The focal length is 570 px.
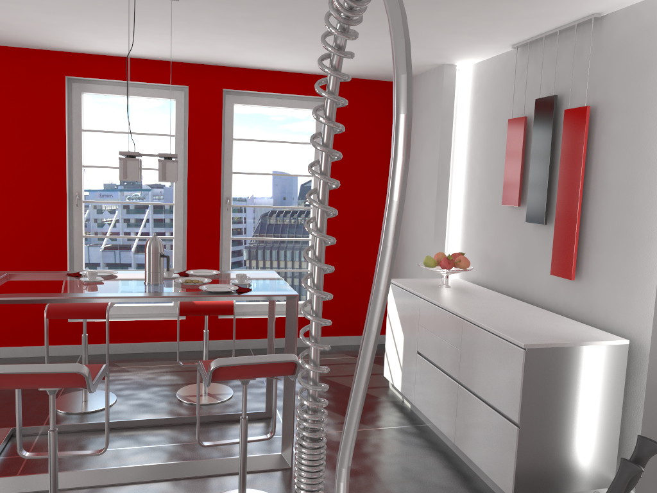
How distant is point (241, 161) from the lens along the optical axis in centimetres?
534

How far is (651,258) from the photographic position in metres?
2.84

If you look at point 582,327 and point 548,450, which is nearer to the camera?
point 548,450

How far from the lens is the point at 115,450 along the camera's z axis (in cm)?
334

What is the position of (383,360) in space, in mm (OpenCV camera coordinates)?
(506, 1050, 5247)

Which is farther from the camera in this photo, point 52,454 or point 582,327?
point 582,327

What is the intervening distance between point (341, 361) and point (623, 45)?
11.0 feet

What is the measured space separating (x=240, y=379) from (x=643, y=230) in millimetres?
2134

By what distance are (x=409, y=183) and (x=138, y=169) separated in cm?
285

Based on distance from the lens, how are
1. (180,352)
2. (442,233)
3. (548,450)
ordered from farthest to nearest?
(180,352), (442,233), (548,450)

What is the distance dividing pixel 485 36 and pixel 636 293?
189 centimetres

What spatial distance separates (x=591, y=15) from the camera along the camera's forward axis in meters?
3.17

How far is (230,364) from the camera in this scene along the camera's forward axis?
2.39 metres

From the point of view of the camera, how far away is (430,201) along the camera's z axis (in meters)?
4.84

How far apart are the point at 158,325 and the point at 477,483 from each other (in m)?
3.20

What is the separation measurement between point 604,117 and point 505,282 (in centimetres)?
137

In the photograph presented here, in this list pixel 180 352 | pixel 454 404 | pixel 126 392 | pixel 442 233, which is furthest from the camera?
pixel 180 352

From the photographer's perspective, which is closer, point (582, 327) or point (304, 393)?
point (582, 327)

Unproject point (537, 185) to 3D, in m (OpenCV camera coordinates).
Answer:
(1.34, -0.39, 3.64)

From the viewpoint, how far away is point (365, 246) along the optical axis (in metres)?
5.63

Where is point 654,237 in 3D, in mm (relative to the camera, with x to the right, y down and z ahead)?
(1620, -43, 2831)

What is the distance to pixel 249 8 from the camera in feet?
10.9

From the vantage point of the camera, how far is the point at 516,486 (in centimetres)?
281
